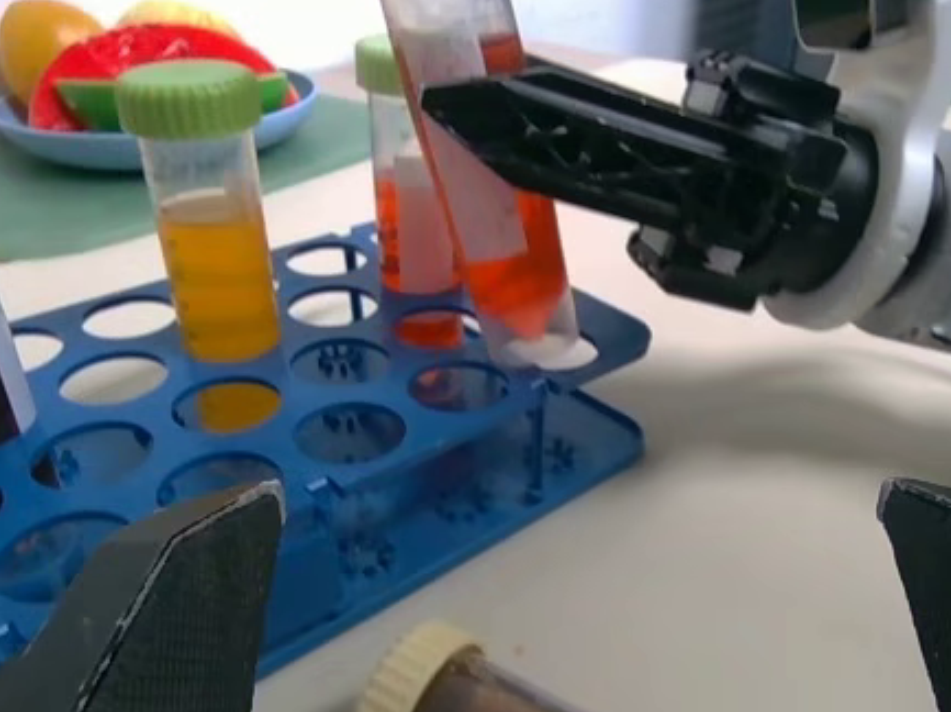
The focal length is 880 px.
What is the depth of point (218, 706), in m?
0.080
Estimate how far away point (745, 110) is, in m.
0.221
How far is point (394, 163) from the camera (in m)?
0.270
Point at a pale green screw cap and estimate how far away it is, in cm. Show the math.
Position in the image: (376, 64)
Endpoints: (372, 38), (381, 92)
Span in pixels = √((381 − 372)² + (92 − 38)²) = 55 px
Physical span ≈ 1.7 cm
Distance from the camera = focal length × physical span ÷ span in pixels = 880 × 1.7 ÷ 55 = 27.2 cm
